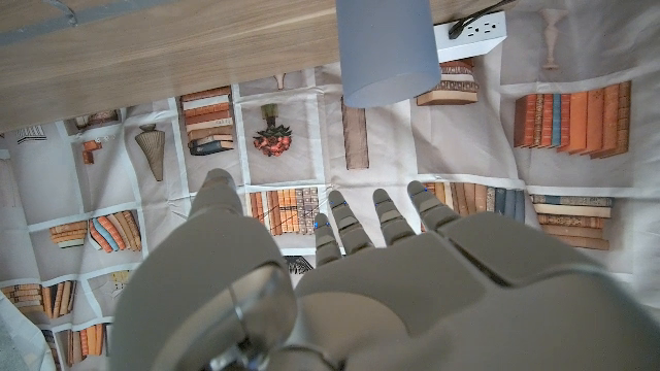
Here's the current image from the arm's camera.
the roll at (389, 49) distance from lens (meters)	0.18
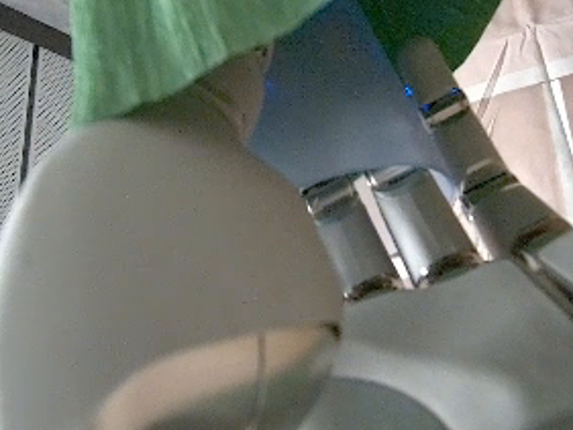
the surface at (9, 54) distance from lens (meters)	1.32
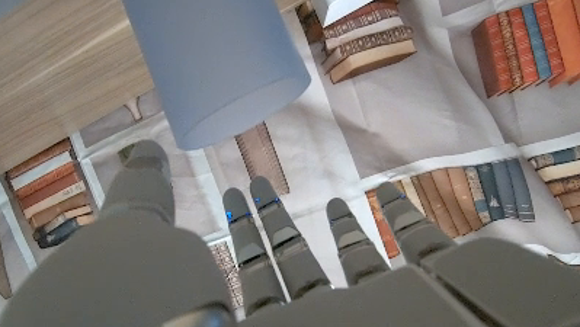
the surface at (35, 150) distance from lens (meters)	0.49
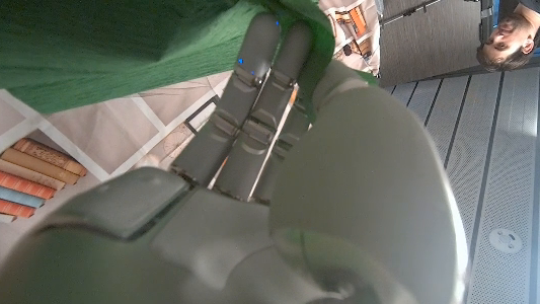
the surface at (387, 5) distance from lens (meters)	1.65
